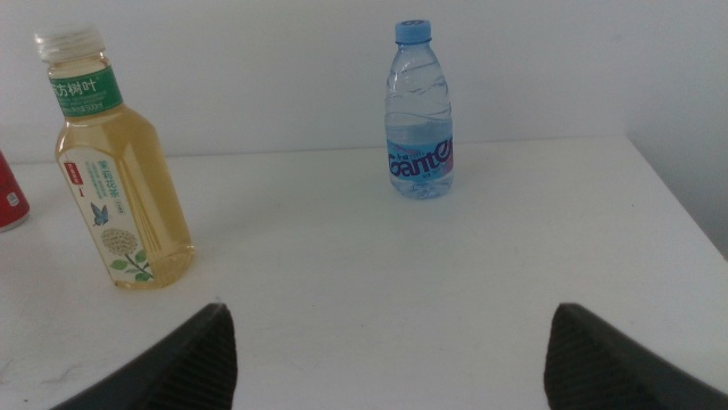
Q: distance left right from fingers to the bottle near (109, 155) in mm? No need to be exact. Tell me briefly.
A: It's 185 mm to the left.
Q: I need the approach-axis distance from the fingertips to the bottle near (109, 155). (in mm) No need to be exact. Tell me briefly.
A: 250 mm or so.
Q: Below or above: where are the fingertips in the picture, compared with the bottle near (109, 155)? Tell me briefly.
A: In the picture, the fingertips are below the bottle near (109, 155).
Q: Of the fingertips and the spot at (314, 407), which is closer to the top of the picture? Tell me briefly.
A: The fingertips are nearer the top of the picture than the spot at (314, 407).
